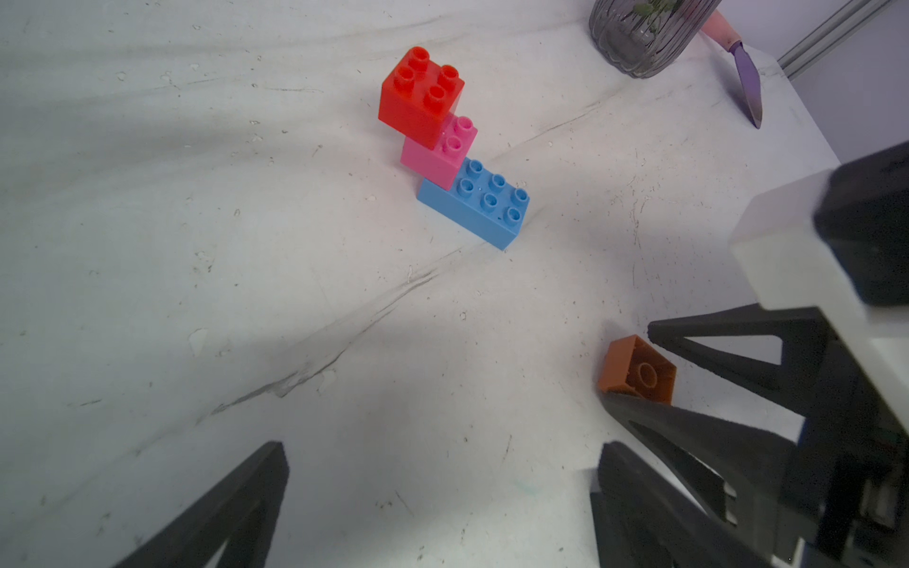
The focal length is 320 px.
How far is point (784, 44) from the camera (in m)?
0.545
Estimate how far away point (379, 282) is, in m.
0.171
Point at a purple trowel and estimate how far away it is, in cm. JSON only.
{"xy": [717, 28], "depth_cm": 43.3}
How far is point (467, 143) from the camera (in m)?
0.175
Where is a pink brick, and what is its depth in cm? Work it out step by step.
Pixel: (437, 164)
Edges: (421, 174), (452, 114)
Span in the image = sqrt((452 - 421)^2 + (174 - 114)^2) = 68 px
Real span ≈ 3.5 cm
Depth = focal length * real span / span in the image = 320 * 3.5 / 68 = 16.5 cm
